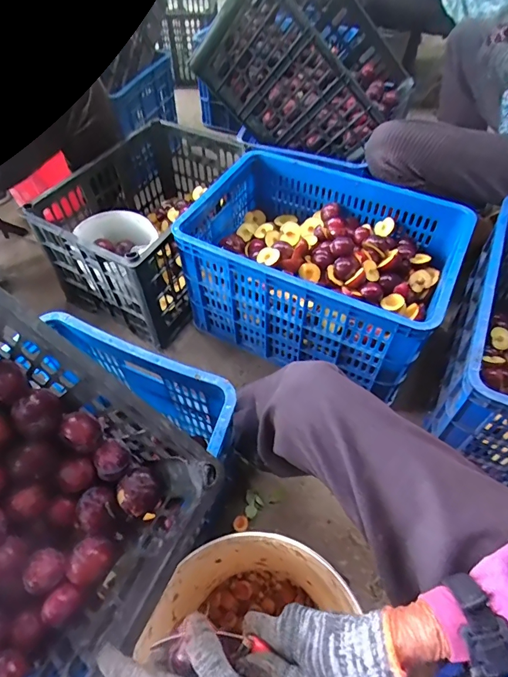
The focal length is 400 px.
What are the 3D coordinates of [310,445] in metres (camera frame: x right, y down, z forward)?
(0.063, 0.119, 0.451)

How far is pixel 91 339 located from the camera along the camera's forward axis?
2.229 ft

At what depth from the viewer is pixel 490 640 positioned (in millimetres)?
301

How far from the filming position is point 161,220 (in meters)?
1.183

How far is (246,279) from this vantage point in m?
0.808

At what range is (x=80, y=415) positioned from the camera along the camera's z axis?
1.683ft

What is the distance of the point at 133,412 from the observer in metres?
0.461

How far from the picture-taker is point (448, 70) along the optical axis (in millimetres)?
1211

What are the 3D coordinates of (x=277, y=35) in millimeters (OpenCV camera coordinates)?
(57, -739, 986)

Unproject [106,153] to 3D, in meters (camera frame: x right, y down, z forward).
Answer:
(-0.383, -0.480, 1.048)

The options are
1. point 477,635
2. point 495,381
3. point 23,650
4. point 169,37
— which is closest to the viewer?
point 477,635

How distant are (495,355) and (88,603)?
88.7 cm

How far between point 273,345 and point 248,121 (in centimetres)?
62.9

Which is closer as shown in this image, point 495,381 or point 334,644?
point 334,644

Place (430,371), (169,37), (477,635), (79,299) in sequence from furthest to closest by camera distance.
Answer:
1. (169,37)
2. (79,299)
3. (430,371)
4. (477,635)

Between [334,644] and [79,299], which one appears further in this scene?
[79,299]

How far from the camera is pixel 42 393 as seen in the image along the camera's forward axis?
1.648 ft

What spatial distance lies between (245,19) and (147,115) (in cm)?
54.0

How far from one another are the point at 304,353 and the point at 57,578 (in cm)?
59.8

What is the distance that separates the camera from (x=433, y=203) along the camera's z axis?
0.864 meters

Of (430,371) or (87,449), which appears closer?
(87,449)

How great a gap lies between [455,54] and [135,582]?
143.1 cm

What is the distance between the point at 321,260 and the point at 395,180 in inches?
11.62
